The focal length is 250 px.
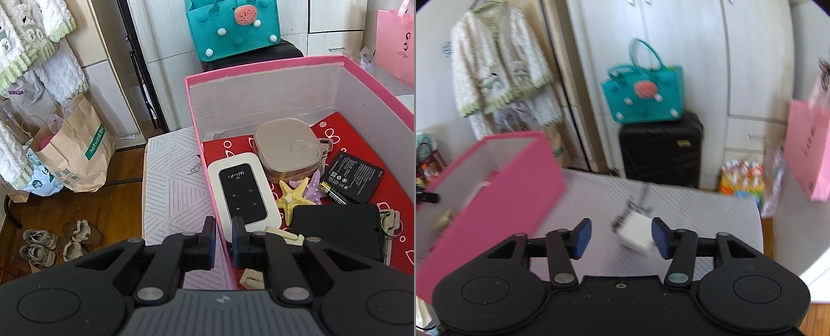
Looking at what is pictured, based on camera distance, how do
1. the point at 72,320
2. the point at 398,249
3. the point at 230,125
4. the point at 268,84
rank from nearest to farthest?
the point at 72,320 → the point at 398,249 → the point at 268,84 → the point at 230,125

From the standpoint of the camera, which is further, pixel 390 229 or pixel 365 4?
pixel 365 4

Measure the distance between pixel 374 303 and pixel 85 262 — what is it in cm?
8.9

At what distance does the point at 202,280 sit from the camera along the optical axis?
20.7cm

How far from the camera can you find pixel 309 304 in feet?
0.175

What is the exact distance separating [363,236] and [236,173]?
0.474 feet

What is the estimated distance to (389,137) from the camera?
21.5cm

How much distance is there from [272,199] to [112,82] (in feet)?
3.388

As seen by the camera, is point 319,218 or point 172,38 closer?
point 319,218

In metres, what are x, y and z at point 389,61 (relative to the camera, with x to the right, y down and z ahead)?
(0.740, -0.439, 0.744)

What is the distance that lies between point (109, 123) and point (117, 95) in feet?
0.559

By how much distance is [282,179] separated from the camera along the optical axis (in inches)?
10.08

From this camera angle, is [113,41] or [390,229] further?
[113,41]

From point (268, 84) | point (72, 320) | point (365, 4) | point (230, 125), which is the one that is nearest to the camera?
point (72, 320)

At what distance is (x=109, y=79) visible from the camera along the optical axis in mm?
1024

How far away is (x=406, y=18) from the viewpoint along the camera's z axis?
56.9 centimetres

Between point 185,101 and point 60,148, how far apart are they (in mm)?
570

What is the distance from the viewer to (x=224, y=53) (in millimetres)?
759

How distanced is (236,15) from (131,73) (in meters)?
0.673

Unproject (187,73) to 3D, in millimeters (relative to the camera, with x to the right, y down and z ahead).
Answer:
(-82, -389, 977)

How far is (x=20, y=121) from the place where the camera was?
3.476 ft

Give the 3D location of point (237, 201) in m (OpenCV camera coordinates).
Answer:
(0.030, 0.033, 0.246)

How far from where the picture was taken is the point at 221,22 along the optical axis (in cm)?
66.8
